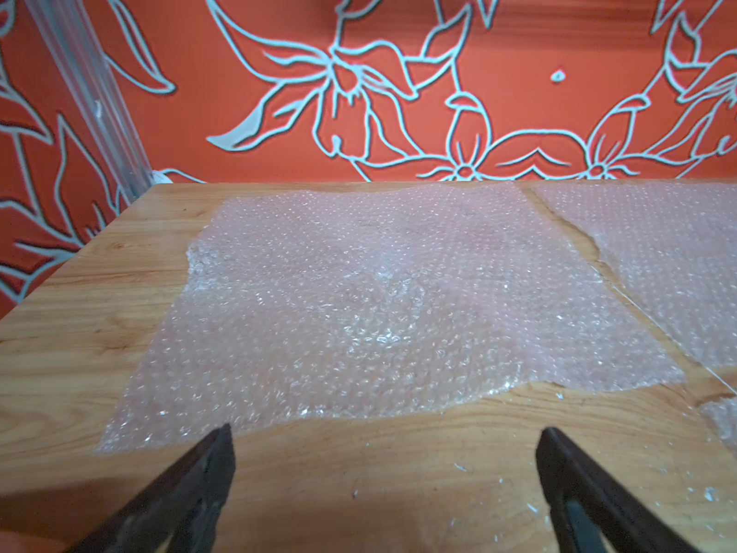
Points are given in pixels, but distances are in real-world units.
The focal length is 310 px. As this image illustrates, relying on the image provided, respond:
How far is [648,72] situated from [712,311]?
0.38 meters

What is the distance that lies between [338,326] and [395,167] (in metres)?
0.31

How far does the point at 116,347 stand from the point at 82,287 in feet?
0.34

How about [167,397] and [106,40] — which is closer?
[167,397]

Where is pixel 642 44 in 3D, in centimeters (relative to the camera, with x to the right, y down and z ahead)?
(38.9, -30.8, 41.0)

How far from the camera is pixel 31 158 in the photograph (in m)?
0.34

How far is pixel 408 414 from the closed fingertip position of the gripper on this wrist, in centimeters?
11.2

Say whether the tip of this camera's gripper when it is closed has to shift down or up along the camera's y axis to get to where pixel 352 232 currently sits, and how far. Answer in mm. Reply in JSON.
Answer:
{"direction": "up", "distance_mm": 97}

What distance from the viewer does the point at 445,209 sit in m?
0.40

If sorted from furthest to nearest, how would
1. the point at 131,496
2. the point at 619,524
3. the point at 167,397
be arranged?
the point at 167,397, the point at 131,496, the point at 619,524

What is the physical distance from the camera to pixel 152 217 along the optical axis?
405 mm

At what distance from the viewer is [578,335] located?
0.795 feet

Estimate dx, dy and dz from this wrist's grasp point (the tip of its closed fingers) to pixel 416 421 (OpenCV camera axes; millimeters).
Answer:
(26, 37, 101)

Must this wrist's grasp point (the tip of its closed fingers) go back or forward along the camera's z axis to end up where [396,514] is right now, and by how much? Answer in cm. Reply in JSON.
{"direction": "forward", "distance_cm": 6.5}

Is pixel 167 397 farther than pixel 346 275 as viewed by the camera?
No

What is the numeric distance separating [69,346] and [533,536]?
13.12 inches

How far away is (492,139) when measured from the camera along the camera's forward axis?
47.3cm

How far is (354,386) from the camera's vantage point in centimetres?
21.6

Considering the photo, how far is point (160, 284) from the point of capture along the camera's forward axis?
0.30 meters

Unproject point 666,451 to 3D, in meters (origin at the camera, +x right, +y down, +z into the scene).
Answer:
(0.178, 0.097, 0.178)

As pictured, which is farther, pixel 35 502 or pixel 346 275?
pixel 346 275

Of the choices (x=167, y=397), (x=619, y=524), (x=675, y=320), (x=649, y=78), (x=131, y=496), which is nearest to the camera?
(x=619, y=524)

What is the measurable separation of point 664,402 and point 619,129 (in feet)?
1.52

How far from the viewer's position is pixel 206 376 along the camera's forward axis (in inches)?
8.89

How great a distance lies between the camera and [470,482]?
0.17 metres

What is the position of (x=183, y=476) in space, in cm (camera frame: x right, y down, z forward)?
(-4.4, 4.5, 7.8)

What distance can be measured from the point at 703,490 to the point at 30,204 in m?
0.59
